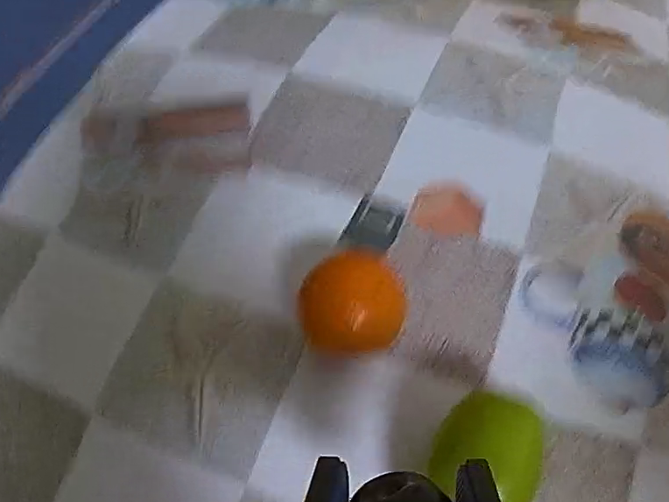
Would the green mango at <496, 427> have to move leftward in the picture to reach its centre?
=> yes
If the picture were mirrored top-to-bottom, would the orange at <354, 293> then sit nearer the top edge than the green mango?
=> no
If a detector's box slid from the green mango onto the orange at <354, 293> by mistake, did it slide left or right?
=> left
